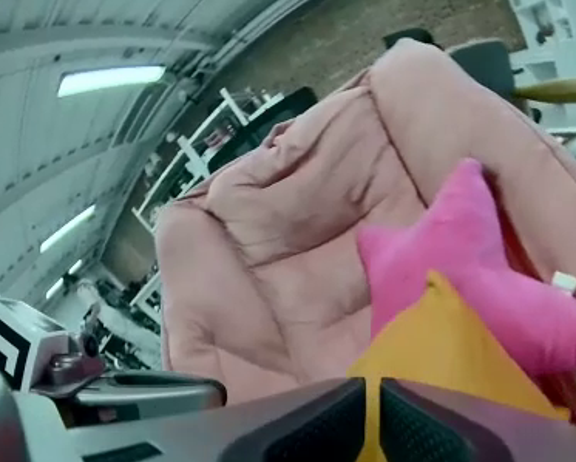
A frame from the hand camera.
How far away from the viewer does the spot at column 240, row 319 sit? 40 cm.
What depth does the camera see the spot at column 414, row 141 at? 31 cm.
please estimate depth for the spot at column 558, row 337 8 cm.
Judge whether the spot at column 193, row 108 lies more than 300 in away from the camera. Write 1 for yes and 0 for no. 0
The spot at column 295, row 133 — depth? 41 cm.
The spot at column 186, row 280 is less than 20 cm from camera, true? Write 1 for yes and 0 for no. 0
